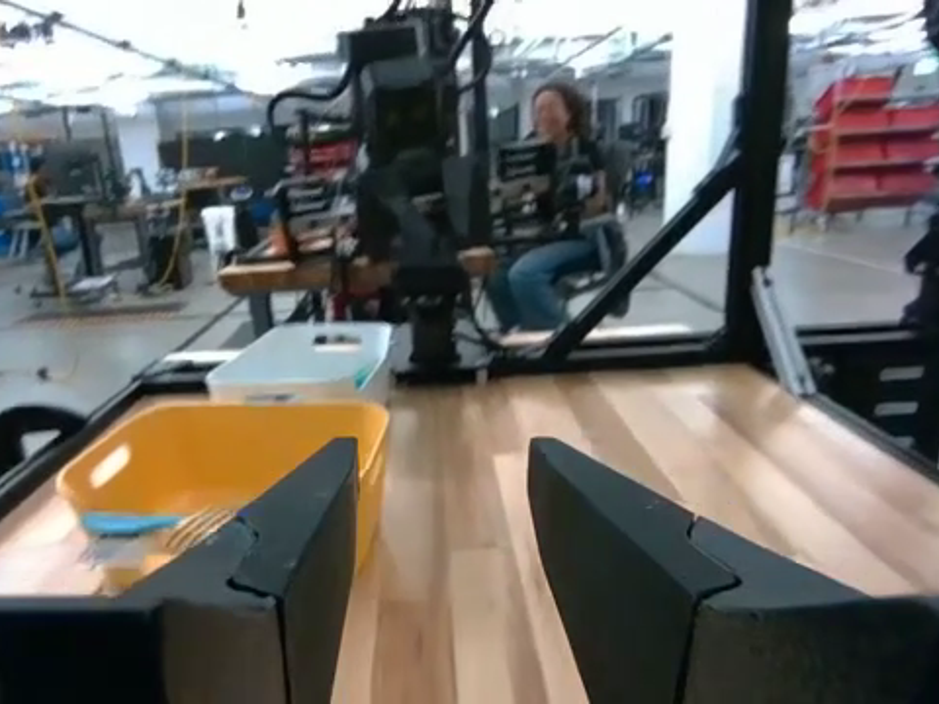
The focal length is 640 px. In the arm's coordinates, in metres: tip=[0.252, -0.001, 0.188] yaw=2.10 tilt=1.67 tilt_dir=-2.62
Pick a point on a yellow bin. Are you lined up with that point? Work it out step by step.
Yellow bin: at (235, 450)
Going straight down, the gripper lands: below the picture
Offset right in the picture ≈ -0.151 m
Offset up in the picture ≈ 0.376 m
Picture right, in the arm's axes = (cos(yaw), sin(yaw)) = (cos(2.10), sin(2.10)) = (-0.505, 0.863)
Picture up, in the arm's axes = (-sin(yaw), cos(yaw)) = (-0.863, -0.505)
Move = offset right · picture right + offset up · picture up = -0.151 · (-0.505, 0.863) + 0.376 · (-0.863, -0.505) = (-0.248, -0.320) m
New position = tip + move = (0.252, -0.001) + (-0.248, -0.320) = (0.004, -0.321) m
Distance to move = √((-0.248)² + (-0.320)²) = 0.405 m
Lined up (within 0.02 m)? 0.405 ≥ 0.02, so no
